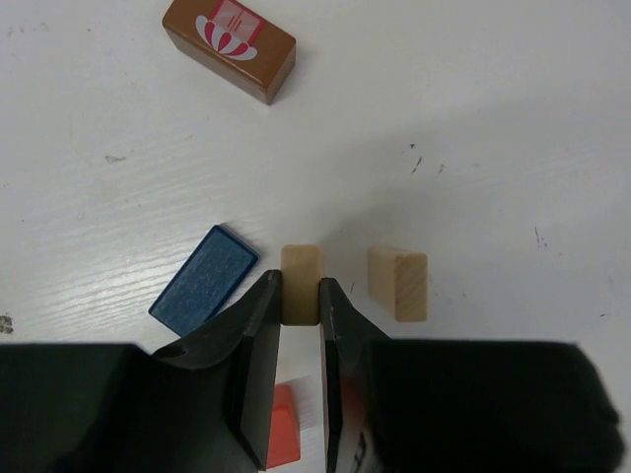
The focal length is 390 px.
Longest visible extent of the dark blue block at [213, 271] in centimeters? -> About 5.9 cm.
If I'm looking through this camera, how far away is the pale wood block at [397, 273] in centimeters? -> About 16.6 cm.
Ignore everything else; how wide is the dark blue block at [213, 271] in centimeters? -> About 2.9 cm.
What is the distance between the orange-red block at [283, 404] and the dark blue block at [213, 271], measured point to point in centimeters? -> About 16.3 cm.
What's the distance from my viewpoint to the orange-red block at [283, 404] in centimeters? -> About 5.1 cm.
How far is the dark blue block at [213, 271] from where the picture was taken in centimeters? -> About 20.6 cm.
